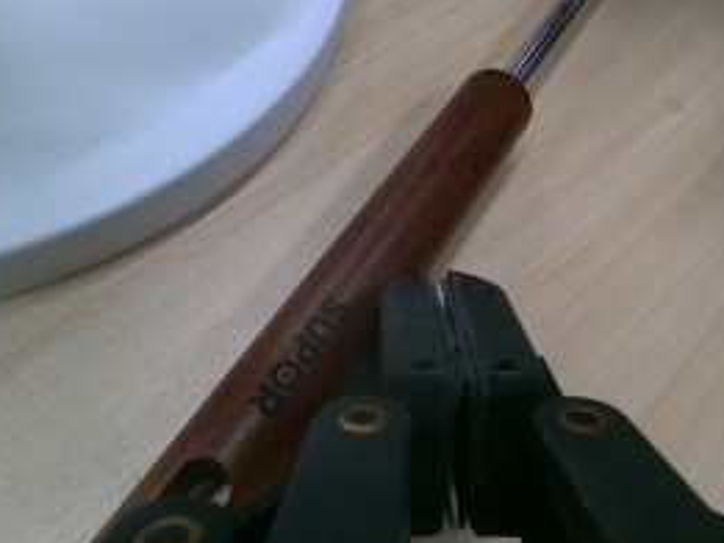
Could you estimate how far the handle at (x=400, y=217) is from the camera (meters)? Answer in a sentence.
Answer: It's roughly 0.103m from the lens.
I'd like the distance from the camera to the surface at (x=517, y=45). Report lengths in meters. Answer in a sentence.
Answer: Its depth is about 0.158m.
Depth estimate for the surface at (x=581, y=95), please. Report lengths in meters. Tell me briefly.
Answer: Approximately 0.154m.
